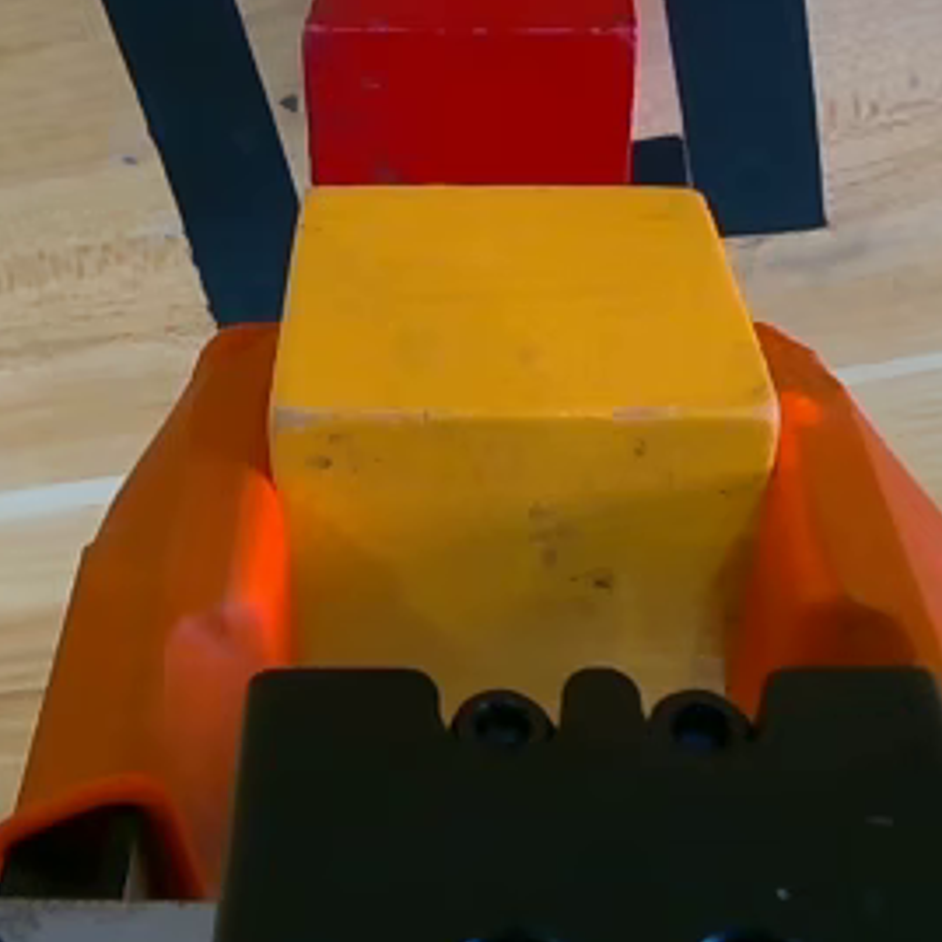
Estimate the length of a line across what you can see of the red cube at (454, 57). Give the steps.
True span: about 3.9 cm
Opposite edges: (302, 57), (635, 57)
Span in the image = 635 - 302 = 333 px
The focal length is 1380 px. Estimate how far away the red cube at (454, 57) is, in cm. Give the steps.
Distance = focal length * true span / span in the image = 1380 * 3.9 / 333 = 16.2 cm
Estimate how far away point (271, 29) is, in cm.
20.6
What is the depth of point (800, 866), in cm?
7.0
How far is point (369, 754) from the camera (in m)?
0.08
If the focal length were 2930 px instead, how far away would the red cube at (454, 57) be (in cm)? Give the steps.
Distance = focal length * true span / span in the image = 2930 * 3.9 / 333 = 34.3 cm
